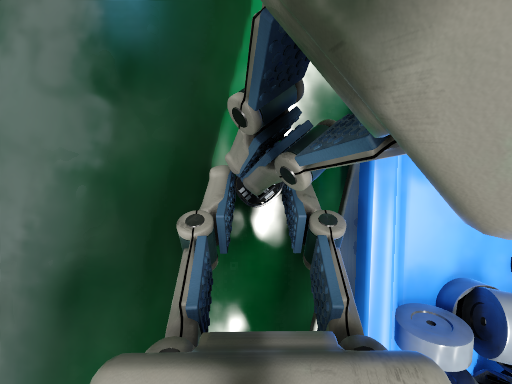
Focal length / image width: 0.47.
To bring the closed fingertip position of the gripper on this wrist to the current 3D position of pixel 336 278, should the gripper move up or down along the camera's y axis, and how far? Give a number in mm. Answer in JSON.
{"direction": "down", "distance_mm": 25}

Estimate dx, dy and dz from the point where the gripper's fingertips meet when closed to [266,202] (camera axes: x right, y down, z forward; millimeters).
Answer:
(4, 3, 8)

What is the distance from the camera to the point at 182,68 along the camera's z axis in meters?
0.16

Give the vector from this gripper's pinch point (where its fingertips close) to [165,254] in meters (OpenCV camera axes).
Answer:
(-0.059, 0.036, 0.021)

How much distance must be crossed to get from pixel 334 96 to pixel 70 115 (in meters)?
0.17

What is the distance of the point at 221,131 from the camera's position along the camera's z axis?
158mm

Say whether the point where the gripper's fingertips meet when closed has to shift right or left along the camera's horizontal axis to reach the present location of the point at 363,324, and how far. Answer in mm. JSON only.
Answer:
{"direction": "right", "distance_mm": 47}

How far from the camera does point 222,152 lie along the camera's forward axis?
15.8cm

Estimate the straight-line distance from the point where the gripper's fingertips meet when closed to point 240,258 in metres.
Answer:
0.04

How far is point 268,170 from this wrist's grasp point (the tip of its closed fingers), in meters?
0.04

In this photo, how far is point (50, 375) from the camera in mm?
156

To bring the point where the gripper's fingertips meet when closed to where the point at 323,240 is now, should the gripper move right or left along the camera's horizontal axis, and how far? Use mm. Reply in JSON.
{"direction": "right", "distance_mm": 24}

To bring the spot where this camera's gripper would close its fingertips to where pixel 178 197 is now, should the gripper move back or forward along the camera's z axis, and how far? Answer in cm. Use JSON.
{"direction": "forward", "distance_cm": 2.1}

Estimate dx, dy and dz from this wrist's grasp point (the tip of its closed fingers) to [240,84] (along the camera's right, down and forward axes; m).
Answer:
(-0.012, -0.071, 0.022)

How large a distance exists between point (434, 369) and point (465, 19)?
5.9 centimetres

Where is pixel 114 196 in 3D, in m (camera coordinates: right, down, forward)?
(-0.089, 0.003, 0.157)

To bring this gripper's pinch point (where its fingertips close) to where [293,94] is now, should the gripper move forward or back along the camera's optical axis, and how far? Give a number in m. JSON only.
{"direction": "back", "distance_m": 0.047}

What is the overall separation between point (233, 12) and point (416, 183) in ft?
0.51

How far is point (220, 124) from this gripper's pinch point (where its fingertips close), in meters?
0.06

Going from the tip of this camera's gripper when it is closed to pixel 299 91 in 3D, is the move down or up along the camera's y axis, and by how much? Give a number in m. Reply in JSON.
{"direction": "up", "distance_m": 0.039}
